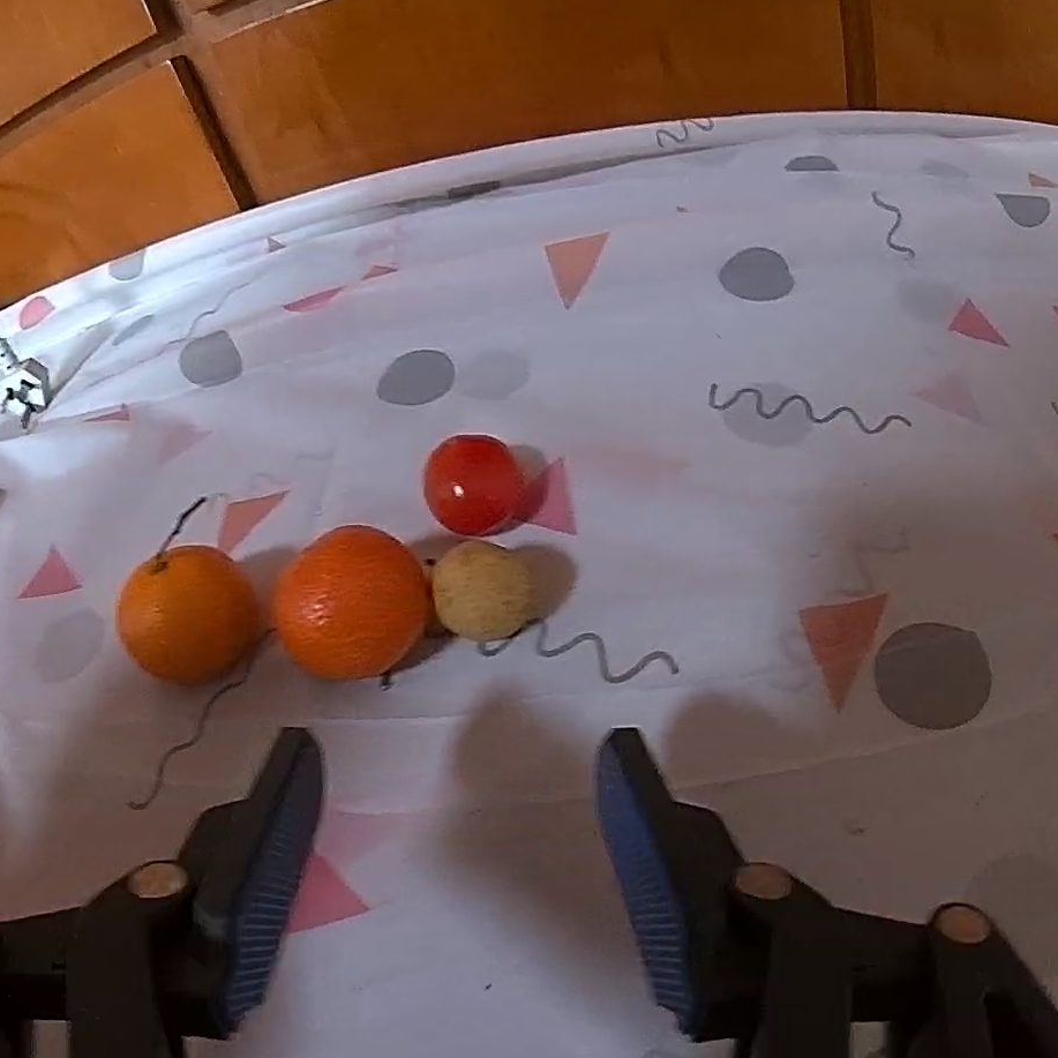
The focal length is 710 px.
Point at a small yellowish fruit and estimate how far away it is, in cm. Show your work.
Location: (482, 587)
Edges: (474, 541), (495, 641)
Size in pixels = sqrt((495 - 474)**2 + (641 - 541)**2) = 102 px
Real size ~ 2.4 cm
Depth = focal length * real size / size in pixels = 710 * 2.4 / 102 = 16.7 cm
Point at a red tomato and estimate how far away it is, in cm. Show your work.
Location: (470, 481)
Edges: (424, 485), (525, 485)
Size in pixels = 525 - 424 = 101 px
Real size ~ 2.8 cm
Depth = focal length * real size / size in pixels = 710 * 2.8 / 101 = 19.7 cm
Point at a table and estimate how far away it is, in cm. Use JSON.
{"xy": [876, 394], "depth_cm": 19.9}
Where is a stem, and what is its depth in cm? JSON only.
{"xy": [181, 524], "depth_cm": 24.3}
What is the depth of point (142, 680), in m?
0.197
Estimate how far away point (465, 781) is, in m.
0.154
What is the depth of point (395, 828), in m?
0.149
